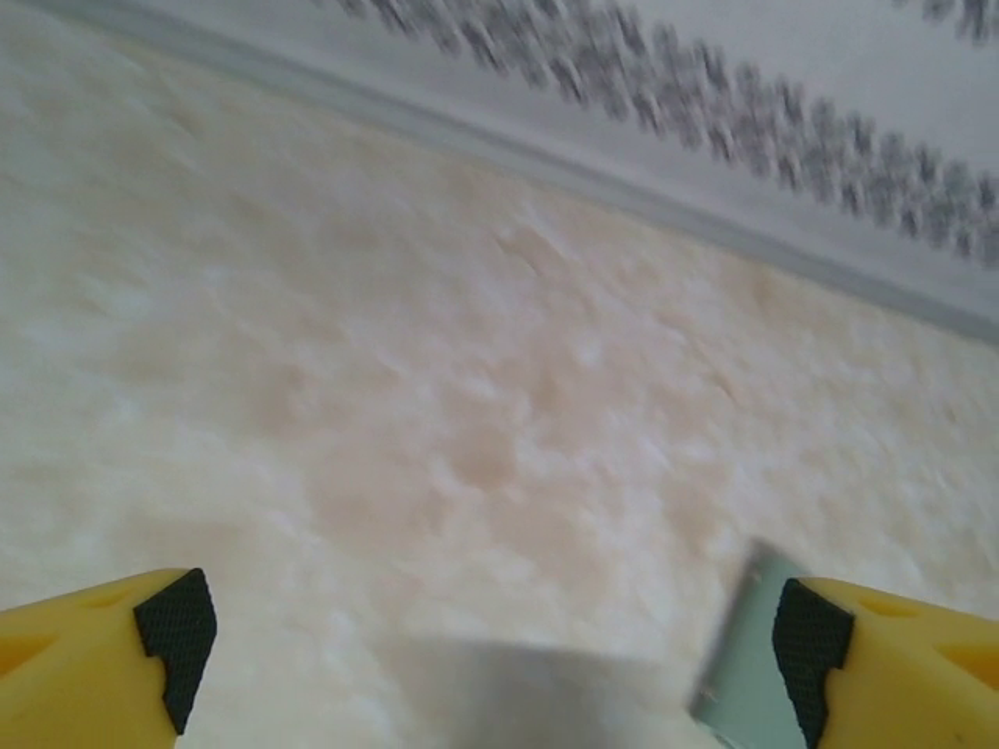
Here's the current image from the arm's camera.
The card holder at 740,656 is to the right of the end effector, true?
Yes
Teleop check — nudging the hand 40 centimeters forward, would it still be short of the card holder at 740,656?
No
